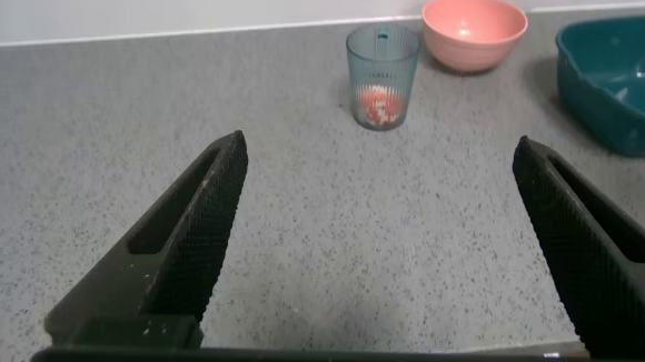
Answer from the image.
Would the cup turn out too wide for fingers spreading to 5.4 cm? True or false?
true
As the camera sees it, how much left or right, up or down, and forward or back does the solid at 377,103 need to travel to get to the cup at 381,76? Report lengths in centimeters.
right: 0, up: 3 and back: 3
